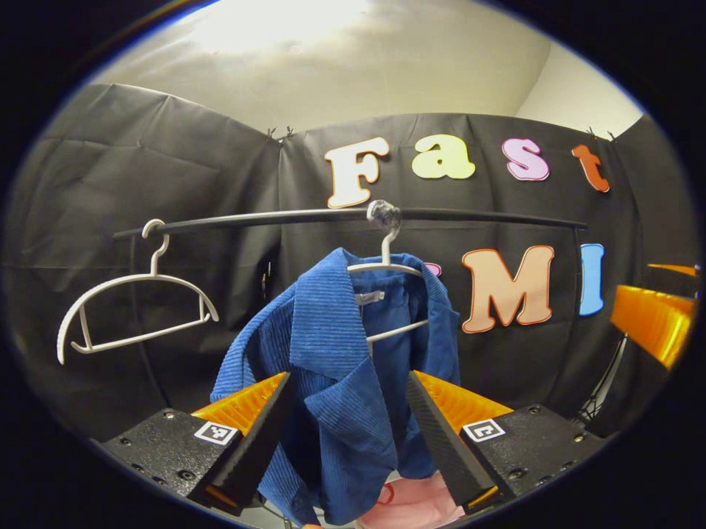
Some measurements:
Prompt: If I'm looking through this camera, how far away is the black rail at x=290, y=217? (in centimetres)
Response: 25.9

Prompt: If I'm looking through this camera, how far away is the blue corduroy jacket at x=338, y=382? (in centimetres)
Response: 14.9

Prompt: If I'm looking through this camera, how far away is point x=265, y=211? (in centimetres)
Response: 91.3

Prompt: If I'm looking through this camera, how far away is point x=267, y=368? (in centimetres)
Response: 14.5

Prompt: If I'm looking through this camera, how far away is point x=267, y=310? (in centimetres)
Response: 16.0

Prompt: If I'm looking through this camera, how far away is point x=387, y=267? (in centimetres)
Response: 26.2

